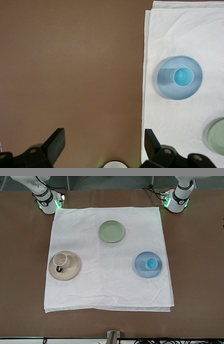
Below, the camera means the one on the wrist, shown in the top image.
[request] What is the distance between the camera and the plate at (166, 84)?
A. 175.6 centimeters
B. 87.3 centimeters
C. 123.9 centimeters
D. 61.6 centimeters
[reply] D
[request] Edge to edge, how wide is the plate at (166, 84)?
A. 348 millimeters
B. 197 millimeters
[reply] B
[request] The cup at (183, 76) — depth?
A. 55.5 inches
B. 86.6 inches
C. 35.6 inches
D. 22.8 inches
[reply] D
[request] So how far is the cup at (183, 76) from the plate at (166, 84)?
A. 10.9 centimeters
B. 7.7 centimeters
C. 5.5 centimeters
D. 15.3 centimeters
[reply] B
